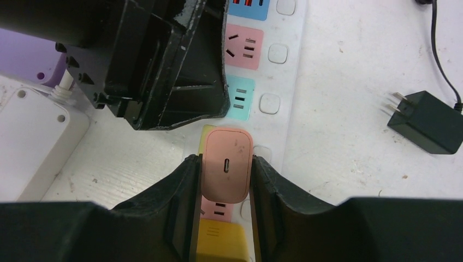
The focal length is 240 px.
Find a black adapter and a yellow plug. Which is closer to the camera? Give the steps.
Black adapter: at (428, 123), depth ~ 19.6 cm
Yellow plug: at (221, 242), depth ~ 15.1 cm
Comparison: 15.1 < 19.6
Answer: yellow plug
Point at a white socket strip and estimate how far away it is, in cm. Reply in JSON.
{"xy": [291, 33], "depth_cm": 19.3}
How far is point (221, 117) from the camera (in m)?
0.18
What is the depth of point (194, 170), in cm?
11.8
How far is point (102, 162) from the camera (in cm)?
20.9
